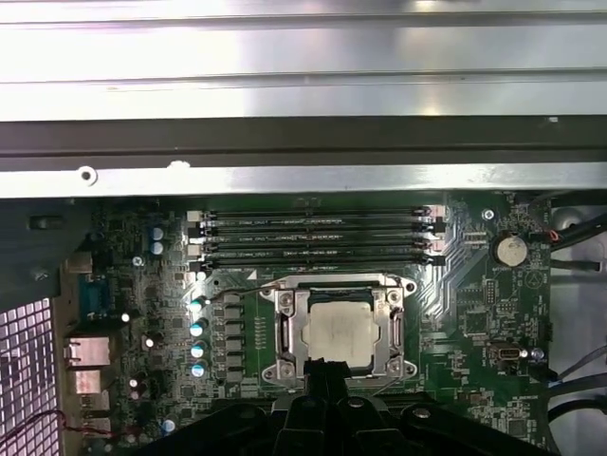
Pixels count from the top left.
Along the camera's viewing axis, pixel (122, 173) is 0.094m out.
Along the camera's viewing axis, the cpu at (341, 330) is 0.243m out.
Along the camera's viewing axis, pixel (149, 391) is 0.246m out.
